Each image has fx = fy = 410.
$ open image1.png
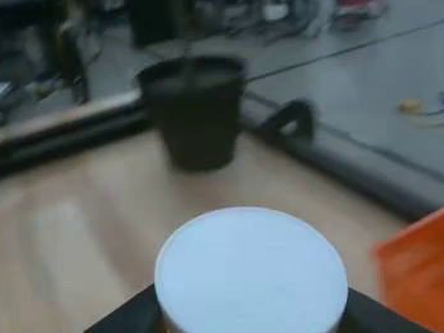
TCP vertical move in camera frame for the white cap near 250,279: Up
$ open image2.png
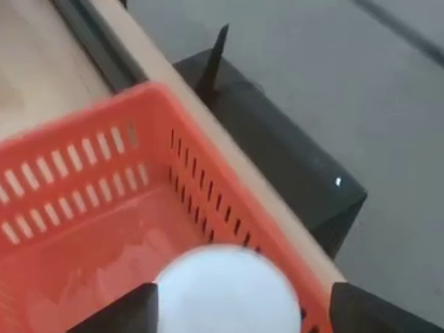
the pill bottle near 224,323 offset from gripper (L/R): Left 5 mm
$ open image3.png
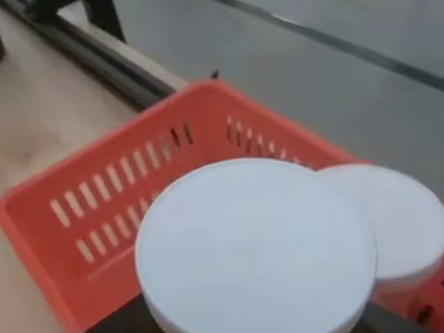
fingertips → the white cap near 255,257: 38 mm
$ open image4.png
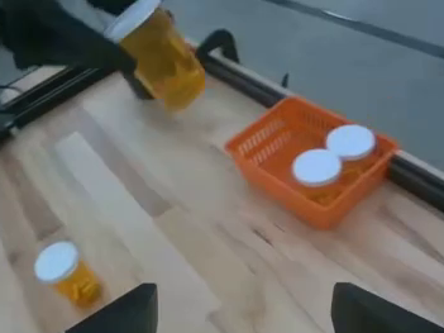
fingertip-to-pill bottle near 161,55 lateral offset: Left 41 mm
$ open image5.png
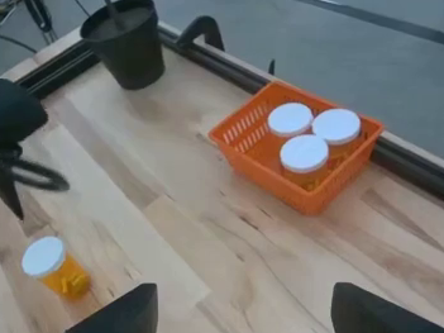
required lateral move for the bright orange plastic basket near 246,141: Right
